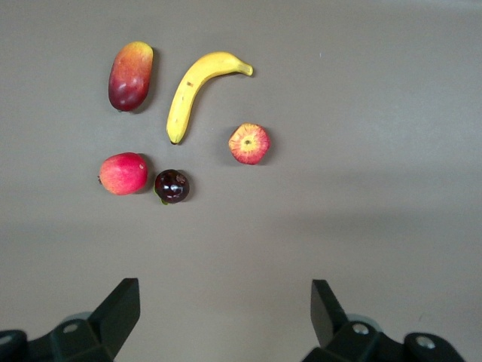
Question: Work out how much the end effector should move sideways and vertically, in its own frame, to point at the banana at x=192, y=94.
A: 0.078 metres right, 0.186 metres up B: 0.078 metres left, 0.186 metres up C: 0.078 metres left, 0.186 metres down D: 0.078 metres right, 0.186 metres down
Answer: B

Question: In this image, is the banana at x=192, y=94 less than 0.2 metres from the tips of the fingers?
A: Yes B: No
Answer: B

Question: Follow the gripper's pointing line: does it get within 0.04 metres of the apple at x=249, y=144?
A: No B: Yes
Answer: A

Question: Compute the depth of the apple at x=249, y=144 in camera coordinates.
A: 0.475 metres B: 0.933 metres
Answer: A

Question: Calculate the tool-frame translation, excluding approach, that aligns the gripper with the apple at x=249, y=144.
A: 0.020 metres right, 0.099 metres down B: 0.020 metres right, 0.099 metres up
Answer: B

